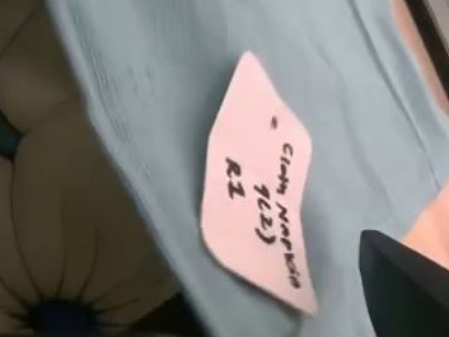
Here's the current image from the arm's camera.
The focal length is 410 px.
Is the cloth at (129, 18) inside 30 cm of the manipulator's finger tips?
Answer:
Yep.
